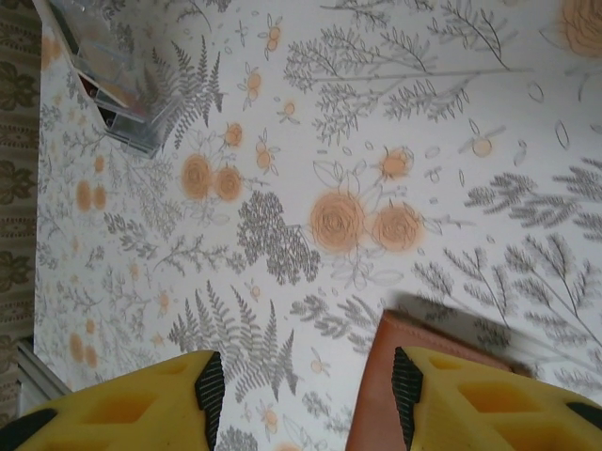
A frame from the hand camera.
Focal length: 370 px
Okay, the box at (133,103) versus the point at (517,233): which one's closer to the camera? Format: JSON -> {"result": "point at (517,233)"}
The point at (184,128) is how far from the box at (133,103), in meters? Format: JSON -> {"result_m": 0.047}
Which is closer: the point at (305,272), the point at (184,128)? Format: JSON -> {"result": "point at (305,272)"}
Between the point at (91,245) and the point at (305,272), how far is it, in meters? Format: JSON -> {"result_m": 0.317}
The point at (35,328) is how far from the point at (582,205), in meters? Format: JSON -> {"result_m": 0.691}
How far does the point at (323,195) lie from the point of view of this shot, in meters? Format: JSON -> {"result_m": 0.251}
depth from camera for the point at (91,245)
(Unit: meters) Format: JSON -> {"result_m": 0.444}
